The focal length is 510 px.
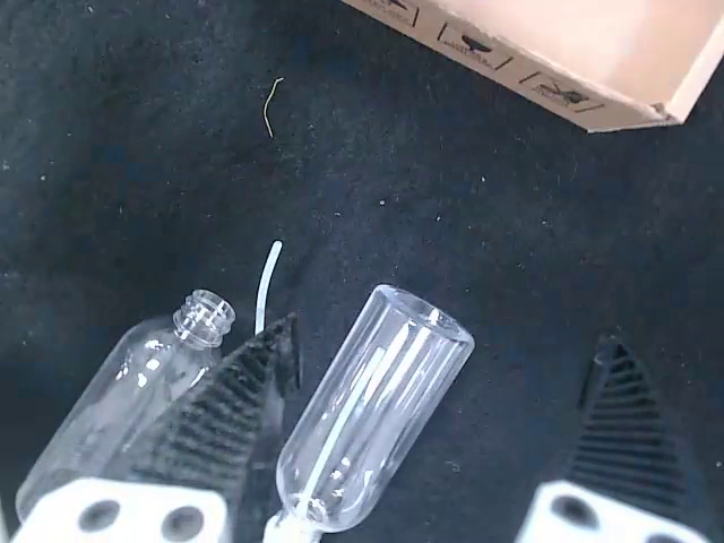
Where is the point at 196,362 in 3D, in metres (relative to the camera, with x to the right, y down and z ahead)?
(-0.063, 0.039, 0.205)

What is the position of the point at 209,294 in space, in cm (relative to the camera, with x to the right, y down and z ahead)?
(-5.9, 1.2, 21.1)

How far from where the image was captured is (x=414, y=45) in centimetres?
19.2

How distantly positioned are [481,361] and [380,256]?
0.061 m

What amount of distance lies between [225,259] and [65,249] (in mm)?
66

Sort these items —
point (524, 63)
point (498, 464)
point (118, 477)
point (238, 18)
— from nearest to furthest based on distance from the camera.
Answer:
point (118, 477), point (524, 63), point (238, 18), point (498, 464)

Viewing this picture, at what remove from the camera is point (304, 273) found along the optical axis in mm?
209

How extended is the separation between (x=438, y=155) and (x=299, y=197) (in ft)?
0.186

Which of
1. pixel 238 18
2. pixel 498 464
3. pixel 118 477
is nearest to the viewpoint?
pixel 118 477

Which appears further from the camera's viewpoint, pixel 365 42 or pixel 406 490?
pixel 406 490

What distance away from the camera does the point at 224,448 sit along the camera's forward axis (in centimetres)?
9.0

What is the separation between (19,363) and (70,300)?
0.038 metres

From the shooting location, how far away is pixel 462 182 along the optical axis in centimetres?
20.1

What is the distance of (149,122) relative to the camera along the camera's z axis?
0.200 m

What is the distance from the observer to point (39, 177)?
20.6 cm

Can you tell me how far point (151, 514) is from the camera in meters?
0.074

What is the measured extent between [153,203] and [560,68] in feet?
0.506

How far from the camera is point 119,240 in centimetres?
21.0

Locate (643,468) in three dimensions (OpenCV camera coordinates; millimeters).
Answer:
(45, 32, 80)

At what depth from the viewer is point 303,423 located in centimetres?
21.6

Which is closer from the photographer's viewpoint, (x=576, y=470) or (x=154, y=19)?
(x=576, y=470)

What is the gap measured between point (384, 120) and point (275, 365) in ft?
0.390
